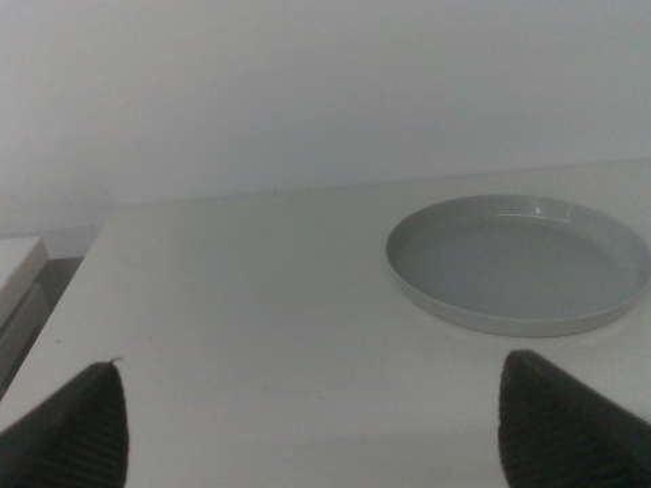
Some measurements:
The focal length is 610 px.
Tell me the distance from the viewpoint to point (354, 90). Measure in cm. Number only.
60.6

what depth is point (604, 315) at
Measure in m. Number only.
0.409

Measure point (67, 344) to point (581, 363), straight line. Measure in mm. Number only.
353

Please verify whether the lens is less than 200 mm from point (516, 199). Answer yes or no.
no

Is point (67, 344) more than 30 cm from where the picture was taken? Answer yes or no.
yes

